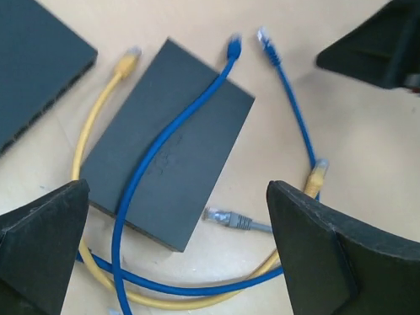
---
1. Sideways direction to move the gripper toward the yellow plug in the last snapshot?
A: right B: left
B
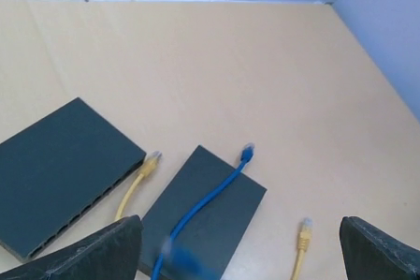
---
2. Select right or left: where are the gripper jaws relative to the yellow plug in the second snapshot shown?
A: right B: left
B
